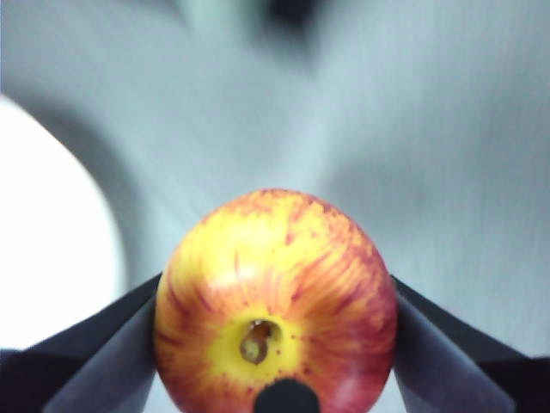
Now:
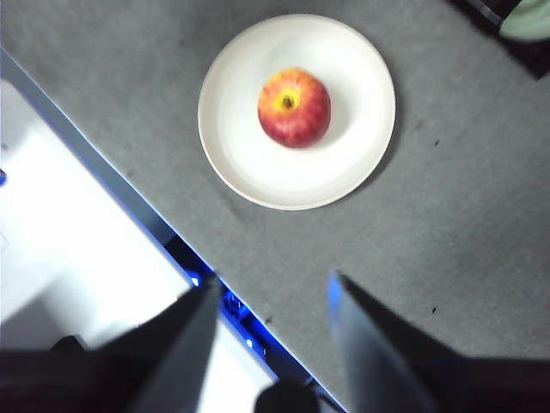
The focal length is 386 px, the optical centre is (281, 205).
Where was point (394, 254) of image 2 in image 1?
out of view
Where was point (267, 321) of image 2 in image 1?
out of view
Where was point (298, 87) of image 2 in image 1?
out of view
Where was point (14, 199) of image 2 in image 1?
out of view
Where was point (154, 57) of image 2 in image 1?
out of view
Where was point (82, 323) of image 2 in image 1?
out of view
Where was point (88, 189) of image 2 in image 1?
out of view
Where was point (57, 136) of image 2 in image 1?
out of view
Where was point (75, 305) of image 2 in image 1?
out of view
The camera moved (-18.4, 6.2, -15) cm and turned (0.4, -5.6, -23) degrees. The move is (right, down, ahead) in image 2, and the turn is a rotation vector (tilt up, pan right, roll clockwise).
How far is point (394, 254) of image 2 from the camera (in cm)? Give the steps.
In image 1: out of view, so can't triangulate
Depth by eye ≈ 38.7 cm
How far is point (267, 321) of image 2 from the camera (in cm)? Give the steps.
In image 1: out of view, so can't triangulate
Depth by eye ≈ 39.3 cm
